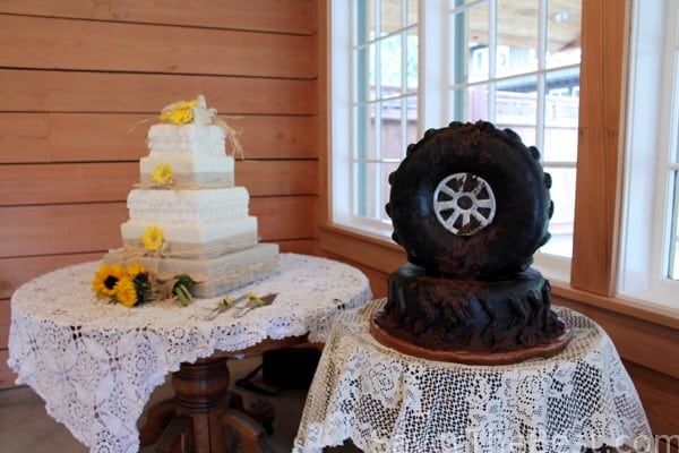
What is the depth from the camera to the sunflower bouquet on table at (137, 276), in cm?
149.3
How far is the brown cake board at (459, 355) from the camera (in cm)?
101.5
